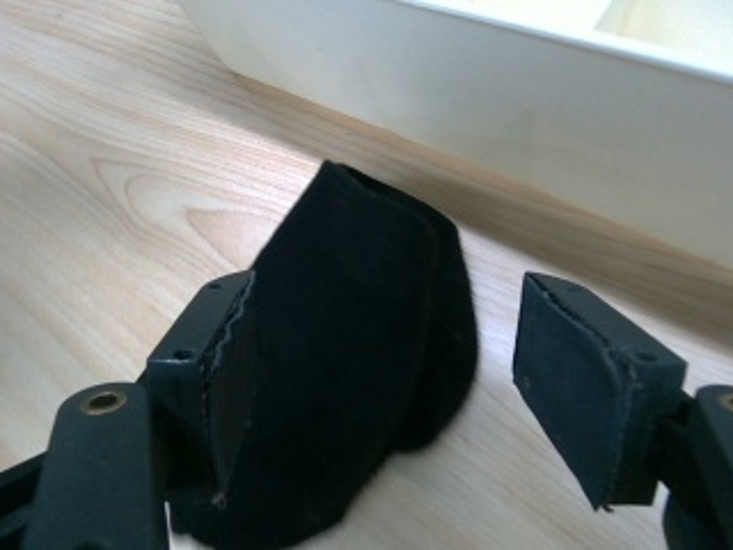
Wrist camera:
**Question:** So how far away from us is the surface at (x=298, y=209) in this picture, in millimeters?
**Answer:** 197 mm, roughly.

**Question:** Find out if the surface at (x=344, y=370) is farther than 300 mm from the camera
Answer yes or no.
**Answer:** no

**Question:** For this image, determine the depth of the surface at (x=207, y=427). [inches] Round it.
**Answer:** Somewhere near 3 in.

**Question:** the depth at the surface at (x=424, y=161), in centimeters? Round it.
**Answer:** About 19 cm.

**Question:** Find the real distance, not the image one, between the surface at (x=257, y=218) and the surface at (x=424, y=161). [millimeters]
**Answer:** My estimate is 70 mm.

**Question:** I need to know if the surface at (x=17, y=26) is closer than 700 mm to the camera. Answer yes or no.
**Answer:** yes

